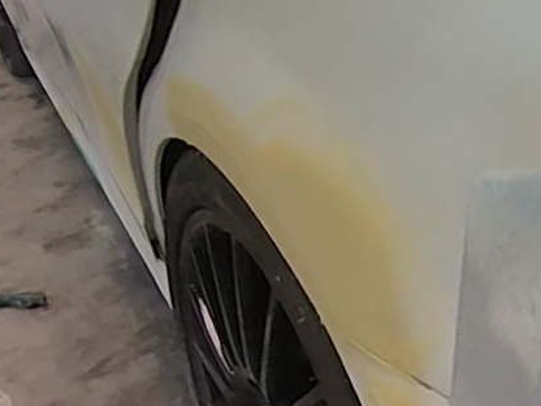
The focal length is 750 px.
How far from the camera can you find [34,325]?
1532 millimetres

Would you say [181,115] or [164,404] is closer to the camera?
[181,115]

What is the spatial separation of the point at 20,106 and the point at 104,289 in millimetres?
1264

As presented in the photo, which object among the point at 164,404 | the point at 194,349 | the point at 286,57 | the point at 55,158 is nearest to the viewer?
the point at 286,57

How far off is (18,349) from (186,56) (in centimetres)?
100.4

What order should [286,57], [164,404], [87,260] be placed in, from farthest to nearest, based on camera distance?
[87,260] → [164,404] → [286,57]

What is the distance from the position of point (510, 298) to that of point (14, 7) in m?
2.725

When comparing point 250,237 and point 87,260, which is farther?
point 87,260

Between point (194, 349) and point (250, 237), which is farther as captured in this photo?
point (194, 349)

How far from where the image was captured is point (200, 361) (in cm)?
99.8

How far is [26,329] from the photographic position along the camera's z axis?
4.959ft

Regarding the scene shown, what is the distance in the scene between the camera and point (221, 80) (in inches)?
23.45

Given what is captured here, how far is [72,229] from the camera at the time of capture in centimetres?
179.3

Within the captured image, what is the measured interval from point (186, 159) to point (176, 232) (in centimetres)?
16.0

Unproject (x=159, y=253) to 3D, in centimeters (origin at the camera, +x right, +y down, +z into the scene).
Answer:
(-17.0, 7.7, 114.2)

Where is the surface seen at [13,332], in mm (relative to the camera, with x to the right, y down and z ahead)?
(-523, 263, 1509)

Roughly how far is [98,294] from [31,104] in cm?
120.3

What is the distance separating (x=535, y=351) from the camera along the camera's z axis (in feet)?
0.764

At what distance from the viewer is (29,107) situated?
2617 millimetres

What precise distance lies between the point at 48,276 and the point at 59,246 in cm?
10.5

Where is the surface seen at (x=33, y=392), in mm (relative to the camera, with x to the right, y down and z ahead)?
(-434, 346, 1356)

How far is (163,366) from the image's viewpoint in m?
1.406

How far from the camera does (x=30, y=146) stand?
245.0 cm
